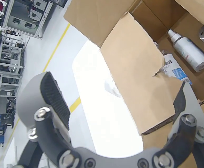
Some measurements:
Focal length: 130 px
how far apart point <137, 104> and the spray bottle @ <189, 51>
It's about 178 mm.
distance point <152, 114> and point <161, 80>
The distance is about 58 mm.
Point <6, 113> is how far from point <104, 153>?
Looks like 5547 mm.
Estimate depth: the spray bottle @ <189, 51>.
It's 258 mm away.
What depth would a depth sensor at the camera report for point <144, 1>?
251 mm.
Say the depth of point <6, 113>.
4801 mm from the camera.
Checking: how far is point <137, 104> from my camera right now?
225 mm.
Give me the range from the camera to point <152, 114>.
Close to 202 mm.
